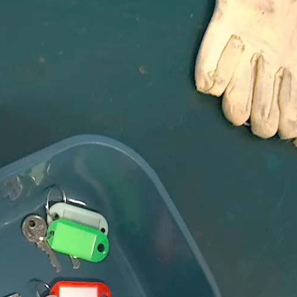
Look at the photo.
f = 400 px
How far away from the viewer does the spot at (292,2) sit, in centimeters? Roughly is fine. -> 51 cm
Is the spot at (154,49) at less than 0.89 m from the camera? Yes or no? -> Yes
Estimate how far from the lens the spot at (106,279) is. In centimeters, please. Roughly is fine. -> 29 cm
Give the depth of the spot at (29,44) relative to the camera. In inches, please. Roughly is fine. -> 13 in
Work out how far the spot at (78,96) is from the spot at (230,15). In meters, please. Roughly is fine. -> 0.19 m
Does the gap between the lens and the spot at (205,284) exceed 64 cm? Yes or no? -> No
